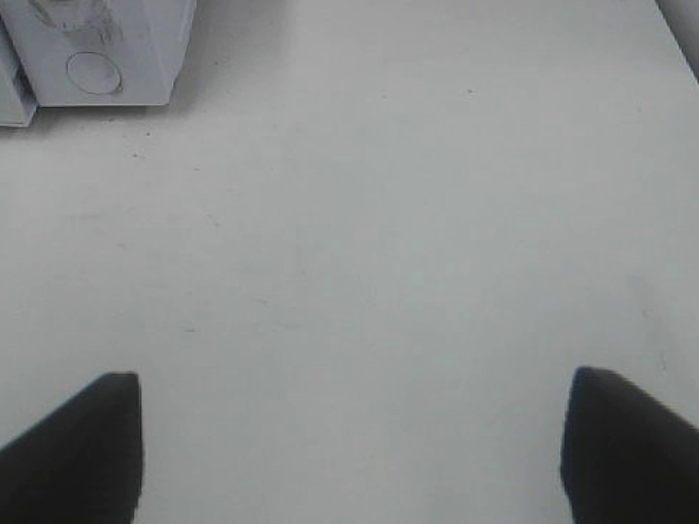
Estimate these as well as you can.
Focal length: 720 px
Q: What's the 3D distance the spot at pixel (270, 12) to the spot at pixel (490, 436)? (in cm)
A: Around 41.3 cm.
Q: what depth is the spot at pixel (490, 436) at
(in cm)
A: Around 37.4 cm.
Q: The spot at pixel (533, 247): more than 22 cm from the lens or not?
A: Yes.
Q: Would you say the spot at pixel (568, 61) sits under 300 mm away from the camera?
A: No.
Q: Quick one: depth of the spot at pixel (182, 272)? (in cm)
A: Around 44.2 cm.
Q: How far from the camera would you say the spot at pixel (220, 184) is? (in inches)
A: Around 19.2 in.
